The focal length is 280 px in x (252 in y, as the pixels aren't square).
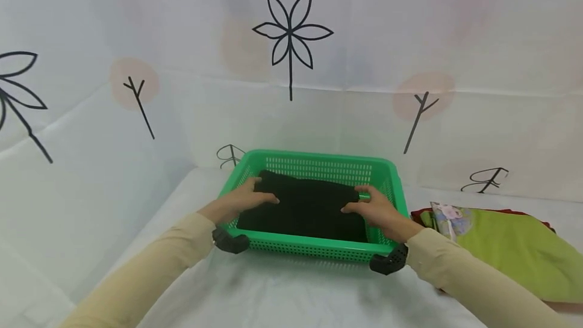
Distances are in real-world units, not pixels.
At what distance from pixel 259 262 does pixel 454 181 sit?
493 millimetres

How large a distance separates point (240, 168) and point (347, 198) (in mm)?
402

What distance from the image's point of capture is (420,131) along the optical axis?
575mm

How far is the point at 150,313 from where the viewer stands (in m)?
0.49

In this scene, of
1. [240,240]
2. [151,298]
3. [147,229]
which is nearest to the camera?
[151,298]

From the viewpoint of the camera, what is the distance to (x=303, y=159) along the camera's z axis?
68.9 centimetres

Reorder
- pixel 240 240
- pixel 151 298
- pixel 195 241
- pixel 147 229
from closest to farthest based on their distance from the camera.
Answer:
pixel 151 298 < pixel 195 241 < pixel 240 240 < pixel 147 229

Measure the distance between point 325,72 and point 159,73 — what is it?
1.207ft

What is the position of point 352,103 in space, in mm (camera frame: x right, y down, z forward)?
(124, -135, 558)

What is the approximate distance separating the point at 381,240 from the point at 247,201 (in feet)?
0.95

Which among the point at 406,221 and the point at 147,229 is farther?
the point at 147,229

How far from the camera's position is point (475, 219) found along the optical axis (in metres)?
0.54

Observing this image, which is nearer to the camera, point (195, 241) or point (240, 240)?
point (195, 241)

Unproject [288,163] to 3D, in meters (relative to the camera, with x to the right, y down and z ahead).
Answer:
(-0.006, -0.001, 0.691)

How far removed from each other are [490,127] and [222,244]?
21.72 inches

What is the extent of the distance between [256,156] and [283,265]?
0.28 metres

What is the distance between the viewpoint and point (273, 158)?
2.277ft

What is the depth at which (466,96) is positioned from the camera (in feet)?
1.66

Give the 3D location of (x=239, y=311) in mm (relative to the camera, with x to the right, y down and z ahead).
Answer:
(-84, 266, 484)

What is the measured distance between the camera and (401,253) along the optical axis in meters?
0.41

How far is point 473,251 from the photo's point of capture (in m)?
0.50

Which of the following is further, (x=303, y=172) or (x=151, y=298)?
(x=303, y=172)

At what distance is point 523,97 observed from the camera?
0.48 m
